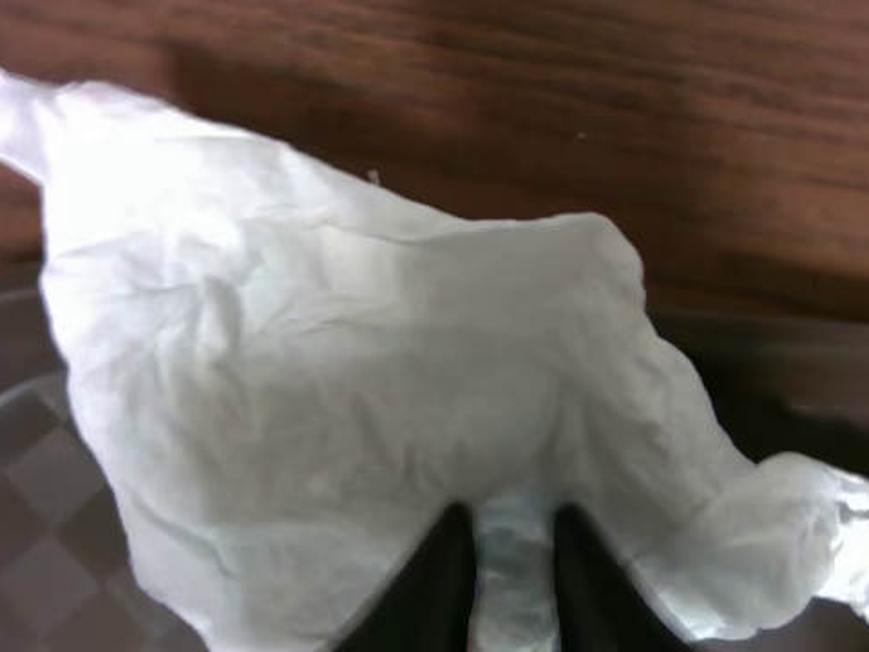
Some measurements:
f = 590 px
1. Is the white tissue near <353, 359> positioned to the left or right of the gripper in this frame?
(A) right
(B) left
B
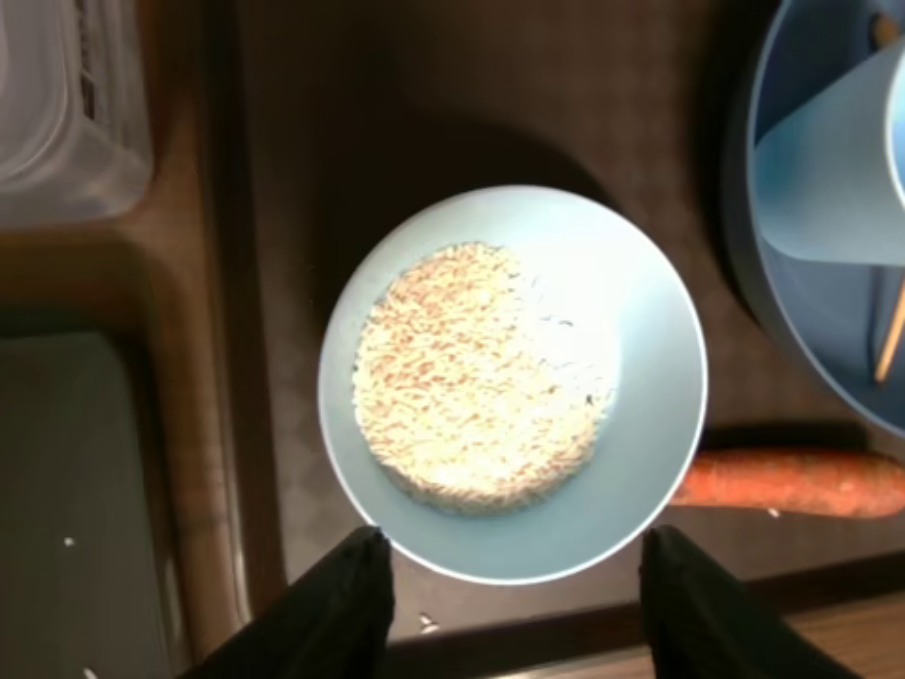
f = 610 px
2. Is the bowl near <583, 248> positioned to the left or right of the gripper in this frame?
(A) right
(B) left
A
